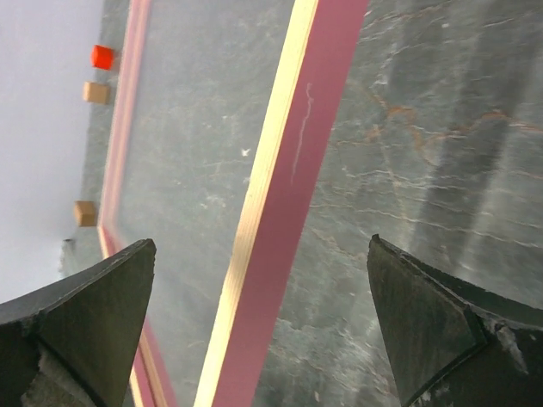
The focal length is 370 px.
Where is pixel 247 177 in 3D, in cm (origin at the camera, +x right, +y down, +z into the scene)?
(-1.9, -2.1, 29.8)

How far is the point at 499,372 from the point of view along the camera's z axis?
66 millimetres

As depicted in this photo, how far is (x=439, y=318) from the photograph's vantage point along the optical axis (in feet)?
0.290

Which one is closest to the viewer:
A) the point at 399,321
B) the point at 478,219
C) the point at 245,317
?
the point at 399,321

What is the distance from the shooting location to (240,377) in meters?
0.153

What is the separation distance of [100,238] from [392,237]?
1.710ft

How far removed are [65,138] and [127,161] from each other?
318mm

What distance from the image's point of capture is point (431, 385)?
0.092 m

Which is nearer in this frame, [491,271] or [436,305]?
[436,305]

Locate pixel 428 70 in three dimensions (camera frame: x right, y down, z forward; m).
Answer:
(0.078, -0.066, 0.186)

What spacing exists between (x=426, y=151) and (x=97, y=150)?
22.86 inches

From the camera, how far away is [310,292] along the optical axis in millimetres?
242

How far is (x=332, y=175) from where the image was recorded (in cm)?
23.1

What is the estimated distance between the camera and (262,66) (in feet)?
0.938

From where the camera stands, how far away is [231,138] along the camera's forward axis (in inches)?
12.52

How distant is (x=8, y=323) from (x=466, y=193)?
174mm

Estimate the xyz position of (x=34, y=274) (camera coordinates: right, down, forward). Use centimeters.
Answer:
(-51.8, 15.6, 79.8)

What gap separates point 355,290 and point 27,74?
72.0cm

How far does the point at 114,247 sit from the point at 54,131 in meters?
0.333

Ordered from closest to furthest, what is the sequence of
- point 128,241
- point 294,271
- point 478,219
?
1. point 478,219
2. point 294,271
3. point 128,241

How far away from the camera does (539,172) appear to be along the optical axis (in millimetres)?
149

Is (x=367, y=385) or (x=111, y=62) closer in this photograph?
(x=367, y=385)

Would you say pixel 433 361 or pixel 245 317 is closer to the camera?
pixel 433 361
